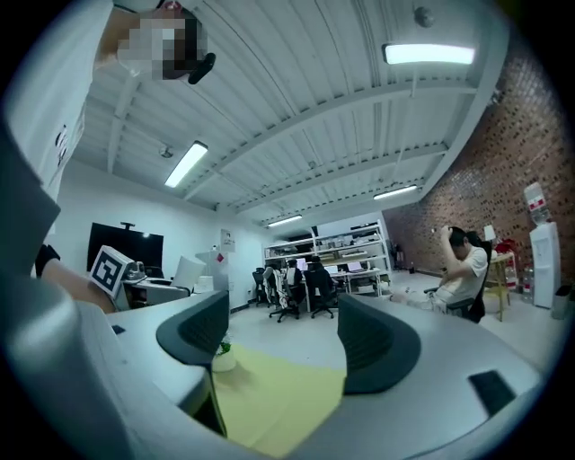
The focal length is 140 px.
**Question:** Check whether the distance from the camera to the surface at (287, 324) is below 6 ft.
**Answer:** no

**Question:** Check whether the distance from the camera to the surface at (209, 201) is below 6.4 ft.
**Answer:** no

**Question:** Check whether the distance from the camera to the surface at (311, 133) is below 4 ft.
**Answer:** no

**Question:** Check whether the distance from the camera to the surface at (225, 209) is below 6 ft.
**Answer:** no

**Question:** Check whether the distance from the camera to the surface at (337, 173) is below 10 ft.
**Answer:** yes

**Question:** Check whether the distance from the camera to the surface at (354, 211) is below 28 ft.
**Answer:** yes

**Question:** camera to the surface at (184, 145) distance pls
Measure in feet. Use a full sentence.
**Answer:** The distance from the camera to the surface at (184, 145) is 5.3 ft.

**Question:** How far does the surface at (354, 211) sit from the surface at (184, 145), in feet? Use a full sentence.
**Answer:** The distance separating the surface at (184, 145) and the surface at (354, 211) is roughly 14.9 ft.

